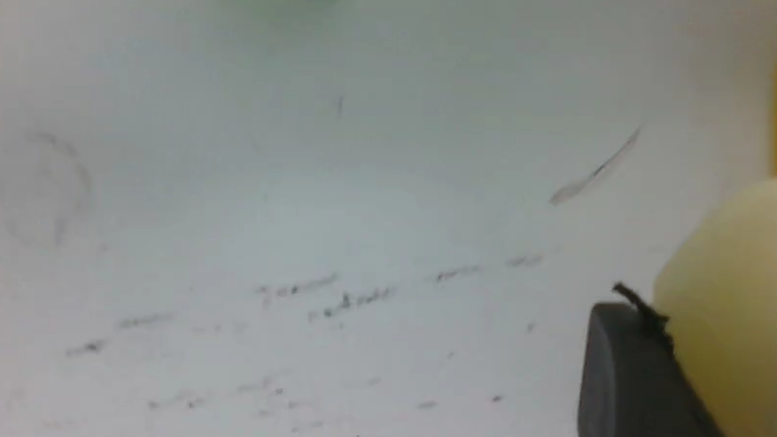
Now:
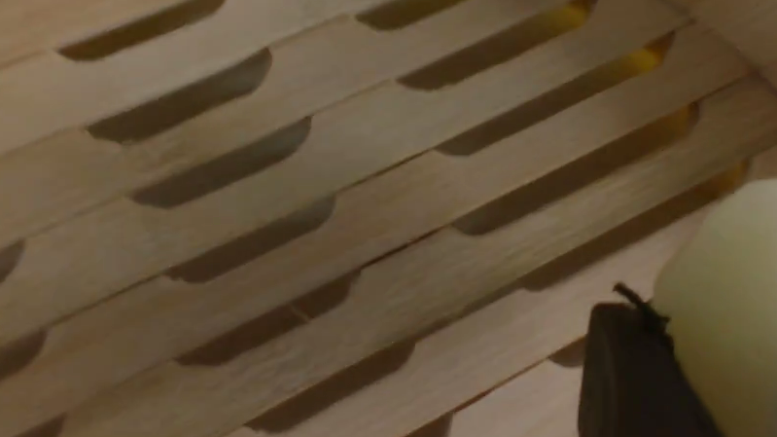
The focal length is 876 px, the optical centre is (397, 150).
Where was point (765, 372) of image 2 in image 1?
moved
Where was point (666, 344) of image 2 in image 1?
on the gripper
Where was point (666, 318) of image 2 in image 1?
on the gripper
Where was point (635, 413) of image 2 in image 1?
on the gripper
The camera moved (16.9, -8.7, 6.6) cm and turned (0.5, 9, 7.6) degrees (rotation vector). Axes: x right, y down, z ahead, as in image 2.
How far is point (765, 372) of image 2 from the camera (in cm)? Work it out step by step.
In image 1: it moved, so can't triangulate
Depth by eye ~ 10.6 cm
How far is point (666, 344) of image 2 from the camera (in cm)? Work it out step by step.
In image 1: it moves with the camera, so can't triangulate
Depth by eye ~ 10.4 cm
